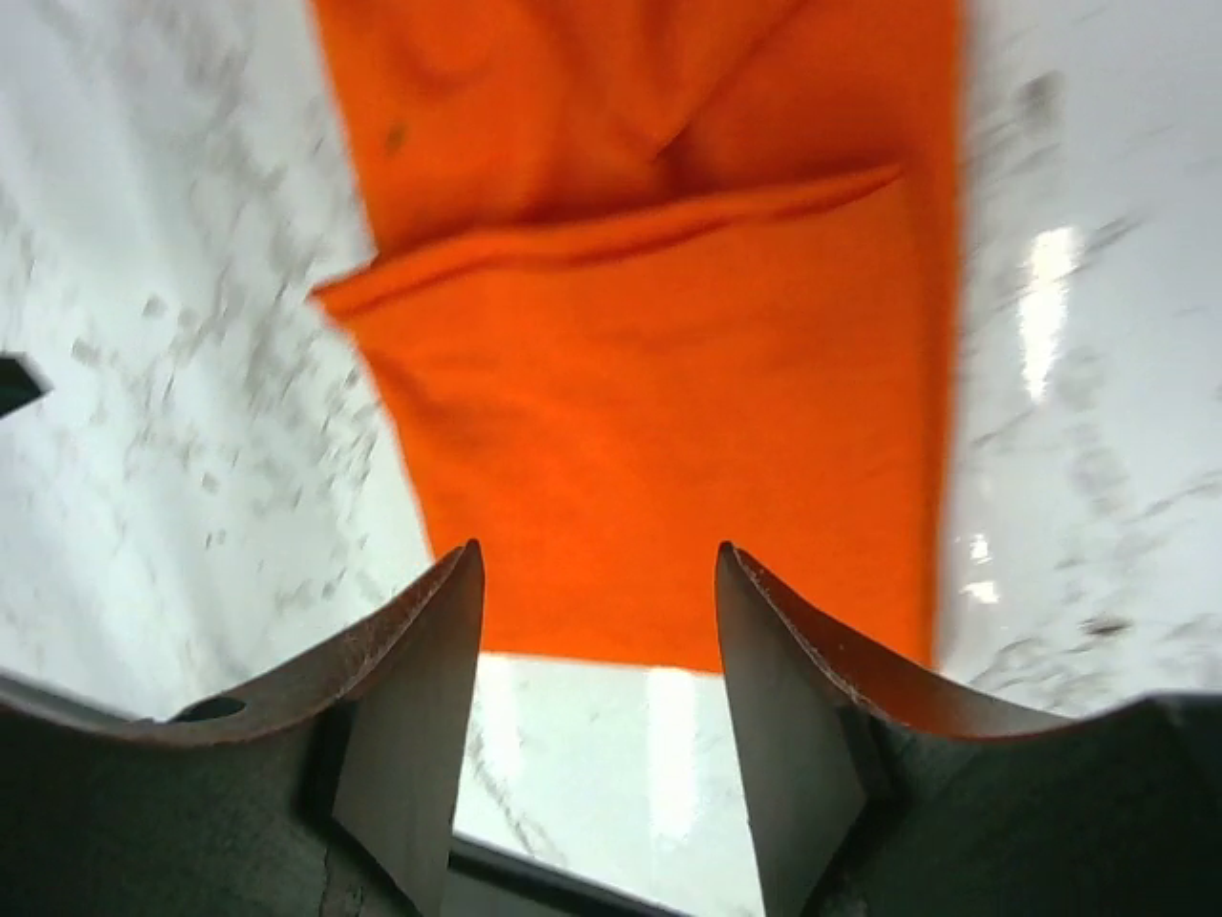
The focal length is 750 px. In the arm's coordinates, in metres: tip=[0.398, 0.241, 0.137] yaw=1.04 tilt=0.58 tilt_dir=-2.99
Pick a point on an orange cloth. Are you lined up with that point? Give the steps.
Orange cloth: pixel (652, 314)
Spot straight below the gripper: (728, 394)
Gap right in the image ≈ -0.026 m
Gap up in the image ≈ 0.024 m
Image right, in the arm's axes = (cos(yaw), sin(yaw)) = (cos(1.04), sin(1.04)) = (0.506, 0.862)
Image up, in the arm's axes = (-sin(yaw), cos(yaw)) = (-0.862, 0.506)
Move = gap right × image right + gap up × image up = -0.026 × (0.506, 0.862) + 0.024 × (-0.862, 0.506) = (-0.034, -0.010) m
Target = tip + move = (0.398, 0.241) + (-0.034, -0.010) = (0.364, 0.231) m
Length of the move = √((-0.034)² + (-0.010)²) = 0.035 m
Lined up (within 0.02 m)? 0.035 ≥ 0.02, so no
